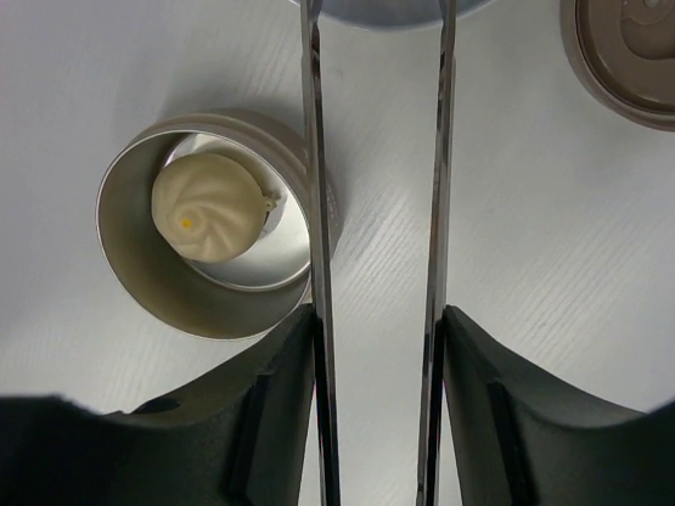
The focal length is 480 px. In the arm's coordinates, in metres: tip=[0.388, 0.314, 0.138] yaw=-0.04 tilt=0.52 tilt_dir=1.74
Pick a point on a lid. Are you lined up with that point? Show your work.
Lid: pixel (665, 31)
Where the gripper would land: (405, 206)
Error right in the image ≈ 0.119 m
Error up in the image ≈ 0.088 m
Image right, in the arm's axes = (cos(yaw), sin(yaw)) = (cos(-0.04), sin(-0.04)) = (0.999, -0.040)
Image up, in the arm's axes = (-sin(yaw), cos(yaw)) = (0.040, 0.999)
Move = error right × image right + error up × image up = 0.119 × (0.999, -0.040) + 0.088 × (0.040, 0.999) = (0.122, 0.083) m
Goal = tip + move = (0.388, 0.314) + (0.122, 0.083) = (0.510, 0.397) m
Length of the move = √(0.122² + 0.083²) = 0.148 m
Lined up (within 0.02 m)? 0.148 ≥ 0.02, so no
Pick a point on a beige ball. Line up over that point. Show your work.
Beige ball: pixel (209, 204)
Where the gripper would land: (405, 206)
Error right in the image ≈ -0.094 m
Error up in the image ≈ 0.009 m
Image right, in the arm's axes = (cos(yaw), sin(yaw)) = (cos(-0.04), sin(-0.04)) = (0.999, -0.040)
Image up, in the arm's axes = (-sin(yaw), cos(yaw)) = (0.040, 0.999)
Move = error right × image right + error up × image up = -0.094 × (0.999, -0.040) + 0.009 × (0.040, 0.999) = (-0.094, 0.013) m
Goal = tip + move = (0.388, 0.314) + (-0.094, 0.013) = (0.294, 0.327) m
Length of the move = √((-0.094)² + 0.013²) = 0.095 m
Already lined up (within 0.02 m)? 0.095 ≥ 0.02, so no
